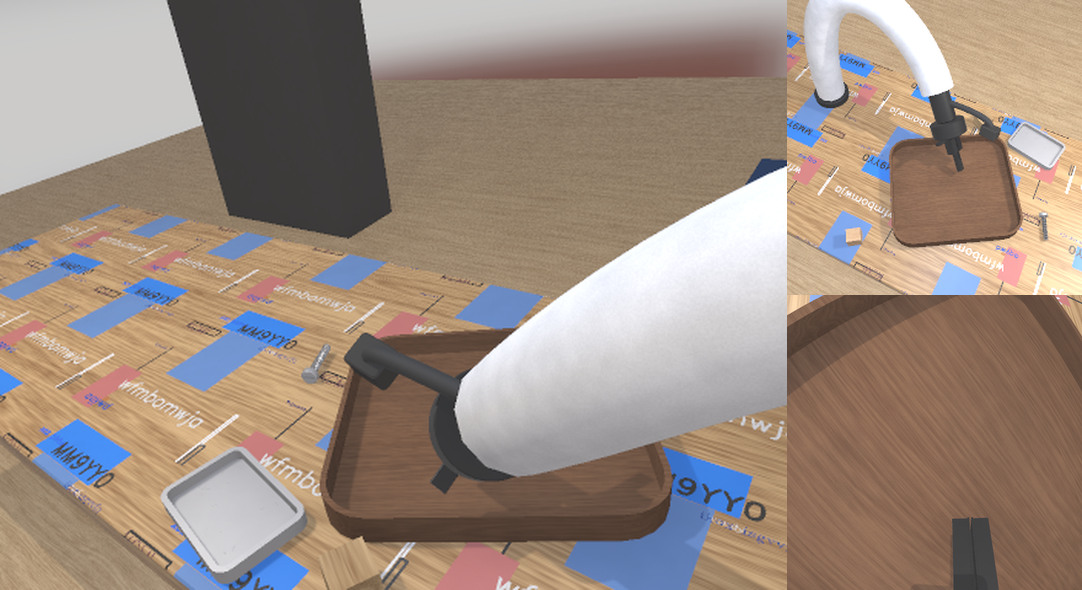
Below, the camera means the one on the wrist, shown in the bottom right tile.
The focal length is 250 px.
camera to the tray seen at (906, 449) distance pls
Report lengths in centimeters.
12.2 centimeters.
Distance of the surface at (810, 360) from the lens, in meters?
0.107 meters.
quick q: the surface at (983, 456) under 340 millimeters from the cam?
Yes.
